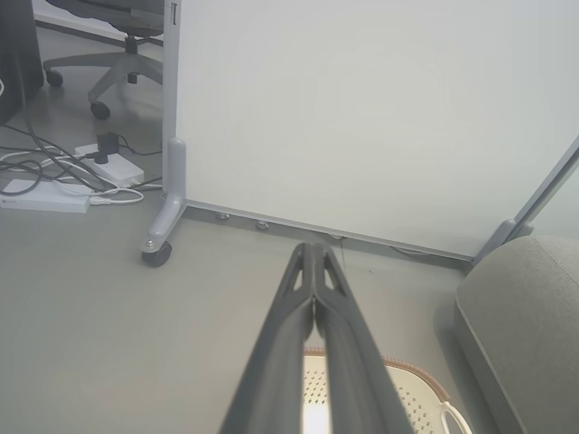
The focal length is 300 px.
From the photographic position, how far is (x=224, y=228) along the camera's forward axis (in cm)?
88.6

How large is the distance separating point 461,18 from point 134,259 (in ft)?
2.883

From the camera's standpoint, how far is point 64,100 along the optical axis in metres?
1.362

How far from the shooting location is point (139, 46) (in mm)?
1587

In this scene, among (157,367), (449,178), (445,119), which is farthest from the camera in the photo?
(449,178)

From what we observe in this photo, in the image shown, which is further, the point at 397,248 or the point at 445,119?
the point at 397,248

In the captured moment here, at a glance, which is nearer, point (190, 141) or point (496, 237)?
point (190, 141)

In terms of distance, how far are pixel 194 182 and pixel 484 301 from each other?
74.1 cm

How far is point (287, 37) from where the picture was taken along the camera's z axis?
23.30 inches

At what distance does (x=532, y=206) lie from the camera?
803 mm

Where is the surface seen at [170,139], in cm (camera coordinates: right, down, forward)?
(-27.4, -18.1, 72.2)

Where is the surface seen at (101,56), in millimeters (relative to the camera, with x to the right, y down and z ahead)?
(-861, -737, 1426)

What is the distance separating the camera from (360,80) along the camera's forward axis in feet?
2.070

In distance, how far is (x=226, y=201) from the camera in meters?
0.822

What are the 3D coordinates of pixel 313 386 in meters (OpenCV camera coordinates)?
(0.041, 0.285, 0.478)

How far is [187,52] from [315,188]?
1.344ft

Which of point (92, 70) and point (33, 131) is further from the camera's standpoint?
point (92, 70)

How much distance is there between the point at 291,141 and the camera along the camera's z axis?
71.7 cm

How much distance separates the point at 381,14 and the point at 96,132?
3.657 feet

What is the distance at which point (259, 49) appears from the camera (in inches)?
23.88

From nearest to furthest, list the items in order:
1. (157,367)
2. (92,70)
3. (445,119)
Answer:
1. (157,367)
2. (445,119)
3. (92,70)

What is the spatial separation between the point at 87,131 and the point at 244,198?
79.4 cm

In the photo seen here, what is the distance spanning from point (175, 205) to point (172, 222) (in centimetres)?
5.9
